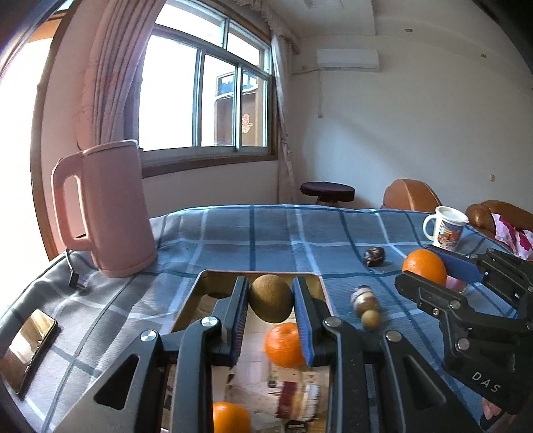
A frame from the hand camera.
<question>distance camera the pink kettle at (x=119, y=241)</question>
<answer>28.0 centimetres</answer>
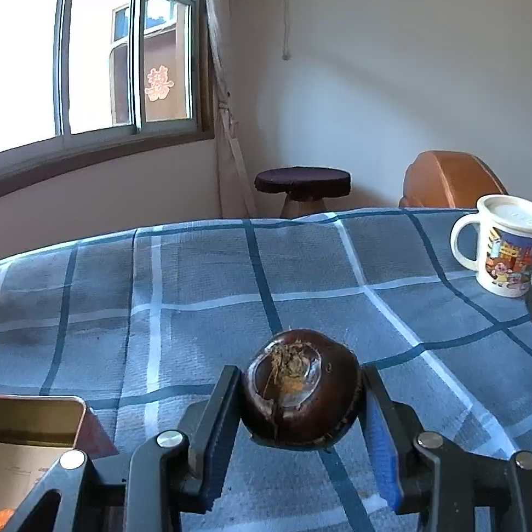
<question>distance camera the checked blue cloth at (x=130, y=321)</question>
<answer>28.4 centimetres</answer>
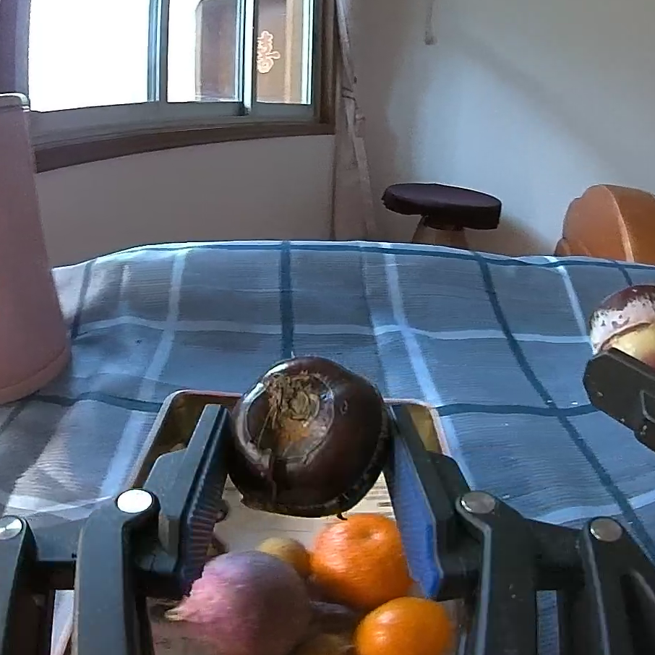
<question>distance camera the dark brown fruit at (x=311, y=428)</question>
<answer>10.2 centimetres</answer>
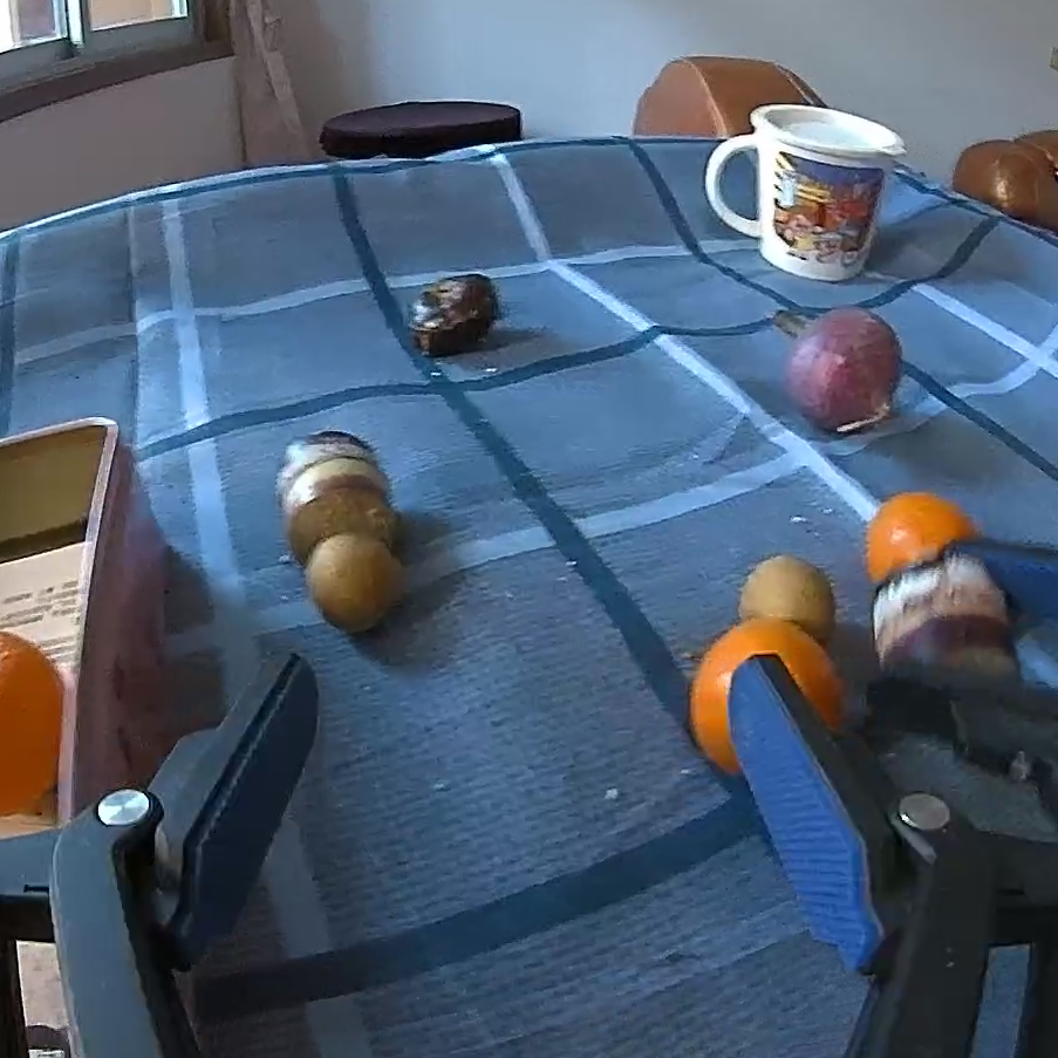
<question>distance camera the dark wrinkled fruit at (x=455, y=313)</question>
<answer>31.7 centimetres</answer>
